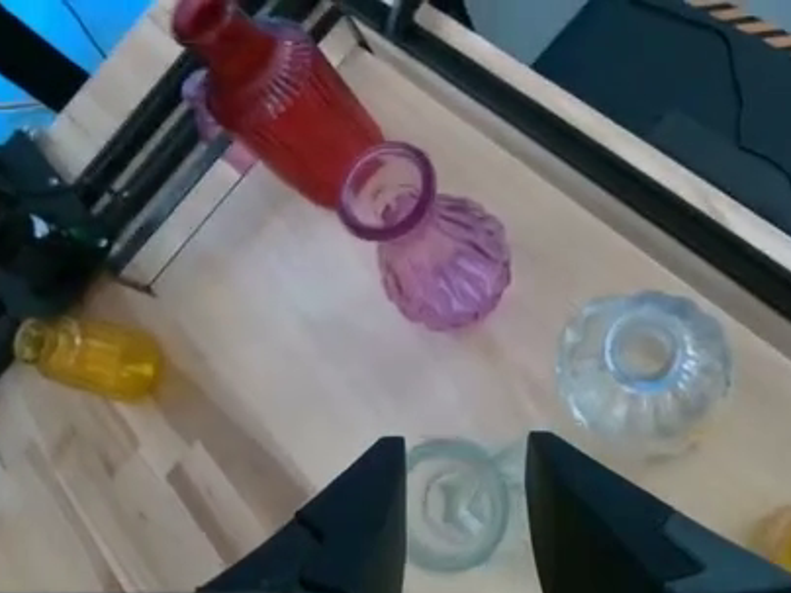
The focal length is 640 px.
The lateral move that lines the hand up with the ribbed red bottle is 6.5 cm left.
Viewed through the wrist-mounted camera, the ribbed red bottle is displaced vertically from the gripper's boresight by 6.2 cm up.
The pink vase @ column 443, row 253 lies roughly 16.3 cm from the fingertips.
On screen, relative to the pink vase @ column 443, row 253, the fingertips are lower.
